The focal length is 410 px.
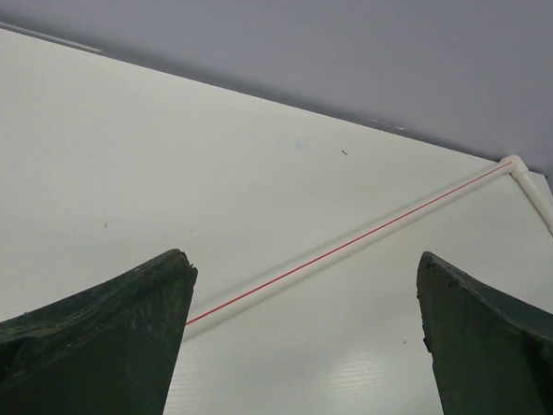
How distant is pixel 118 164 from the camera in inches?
19.64

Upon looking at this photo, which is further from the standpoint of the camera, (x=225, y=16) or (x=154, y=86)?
(x=154, y=86)

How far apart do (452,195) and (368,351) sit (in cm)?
35.7

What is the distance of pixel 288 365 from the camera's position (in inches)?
17.98

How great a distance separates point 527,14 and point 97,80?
0.585 meters

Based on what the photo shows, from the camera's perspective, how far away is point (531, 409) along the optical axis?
0.209 ft

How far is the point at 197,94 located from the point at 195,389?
0.393m

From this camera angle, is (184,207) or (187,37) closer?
(184,207)

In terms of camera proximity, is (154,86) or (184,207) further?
(154,86)

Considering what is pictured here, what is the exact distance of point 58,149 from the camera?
0.481 meters

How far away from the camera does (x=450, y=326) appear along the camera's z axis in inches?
4.14

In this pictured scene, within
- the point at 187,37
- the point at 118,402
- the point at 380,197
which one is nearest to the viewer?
the point at 118,402

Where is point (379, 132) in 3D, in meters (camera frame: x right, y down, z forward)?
(0.189, -0.137, 0.725)

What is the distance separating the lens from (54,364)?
0.076m

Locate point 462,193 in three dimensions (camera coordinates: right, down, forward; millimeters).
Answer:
(350, -27, 729)

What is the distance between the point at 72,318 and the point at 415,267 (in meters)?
0.577

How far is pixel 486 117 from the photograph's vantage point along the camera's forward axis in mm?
732

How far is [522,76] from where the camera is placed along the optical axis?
637mm

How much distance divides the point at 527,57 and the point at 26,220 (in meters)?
0.712

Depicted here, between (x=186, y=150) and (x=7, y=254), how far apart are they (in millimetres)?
228

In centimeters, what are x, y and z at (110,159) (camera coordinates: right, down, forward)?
(-19.4, -5.7, 49.9)

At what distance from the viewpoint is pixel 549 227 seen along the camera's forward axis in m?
0.810

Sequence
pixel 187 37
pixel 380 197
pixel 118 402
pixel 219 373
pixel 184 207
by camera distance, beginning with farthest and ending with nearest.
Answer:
pixel 380 197 > pixel 187 37 > pixel 184 207 > pixel 219 373 > pixel 118 402
